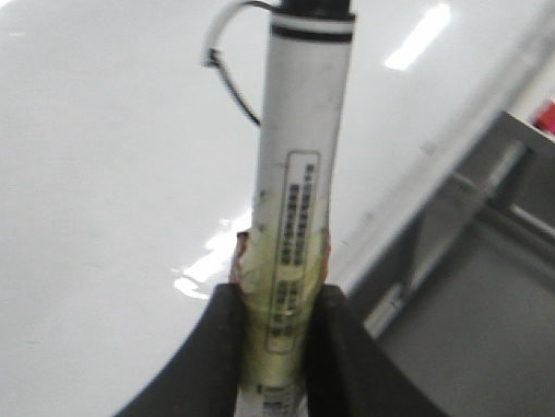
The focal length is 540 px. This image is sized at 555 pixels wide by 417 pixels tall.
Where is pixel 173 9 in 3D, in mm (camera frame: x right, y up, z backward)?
(-55, 104, -277)

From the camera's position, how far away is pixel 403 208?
321 mm

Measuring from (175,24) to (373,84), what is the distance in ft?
0.403

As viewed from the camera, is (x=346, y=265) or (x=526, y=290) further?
(x=526, y=290)

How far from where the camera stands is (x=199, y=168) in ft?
0.904

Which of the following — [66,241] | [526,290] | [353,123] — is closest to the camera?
[66,241]

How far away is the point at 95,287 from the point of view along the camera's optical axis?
9.99 inches

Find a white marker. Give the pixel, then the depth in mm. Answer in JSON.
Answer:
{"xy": [303, 149], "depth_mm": 88}

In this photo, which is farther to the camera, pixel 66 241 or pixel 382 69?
pixel 382 69

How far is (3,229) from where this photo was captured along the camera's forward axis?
241mm

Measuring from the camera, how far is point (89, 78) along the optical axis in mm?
258

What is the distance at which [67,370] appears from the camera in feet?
0.813

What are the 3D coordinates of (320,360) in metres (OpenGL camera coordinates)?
(0.007, -0.025, -0.093)

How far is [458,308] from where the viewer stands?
44.56 inches

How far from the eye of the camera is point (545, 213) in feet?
3.893

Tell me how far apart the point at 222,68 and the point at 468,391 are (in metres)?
1.009

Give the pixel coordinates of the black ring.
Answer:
(226, 68)

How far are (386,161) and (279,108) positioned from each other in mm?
246

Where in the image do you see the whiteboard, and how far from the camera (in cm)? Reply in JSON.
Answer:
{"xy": [71, 205], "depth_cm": 25.2}

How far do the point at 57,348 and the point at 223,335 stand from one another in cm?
18.4
